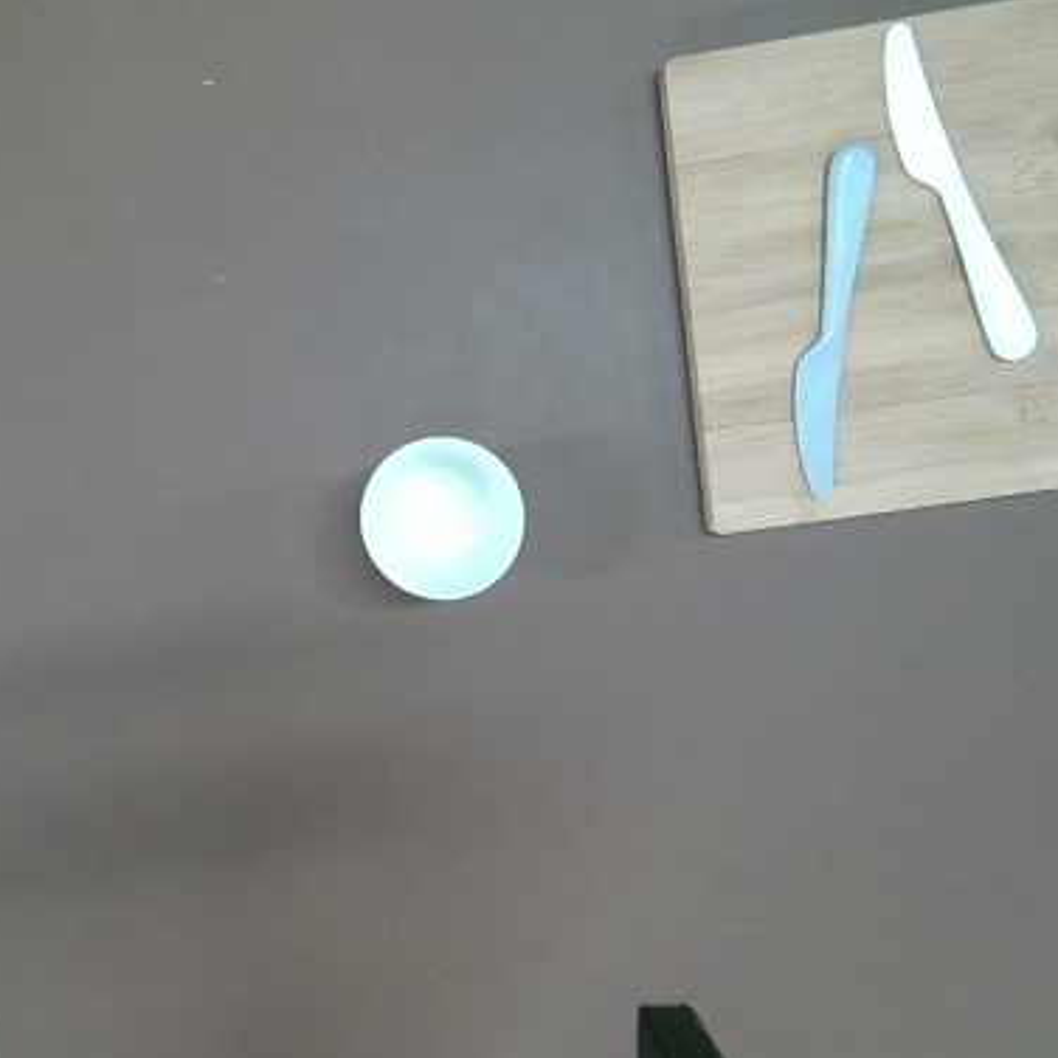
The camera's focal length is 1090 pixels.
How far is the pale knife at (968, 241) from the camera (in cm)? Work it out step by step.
True size ≈ 17.0 cm
Opposite edges: (885, 43), (1017, 357)
Apparent size = sqrt((1017 - 885)^2 + (357 - 43)^2) = 341 px
Distance from the camera = focal length * true size / apparent size = 1090 * 17.0 / 341 = 54.3 cm
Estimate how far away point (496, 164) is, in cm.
56.1
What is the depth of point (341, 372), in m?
0.58
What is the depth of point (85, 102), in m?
0.56
